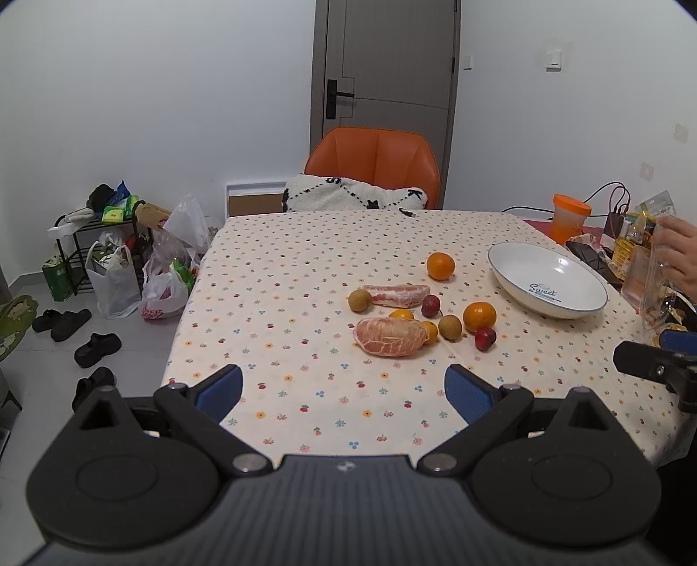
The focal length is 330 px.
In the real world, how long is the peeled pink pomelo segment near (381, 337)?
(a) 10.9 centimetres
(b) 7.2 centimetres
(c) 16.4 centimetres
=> b
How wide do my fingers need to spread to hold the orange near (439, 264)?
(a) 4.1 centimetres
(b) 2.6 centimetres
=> a
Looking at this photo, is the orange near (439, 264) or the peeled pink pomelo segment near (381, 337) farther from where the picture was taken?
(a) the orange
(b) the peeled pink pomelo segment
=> a
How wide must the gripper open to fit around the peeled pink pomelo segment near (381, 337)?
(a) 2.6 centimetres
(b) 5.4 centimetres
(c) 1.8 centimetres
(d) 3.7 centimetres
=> d
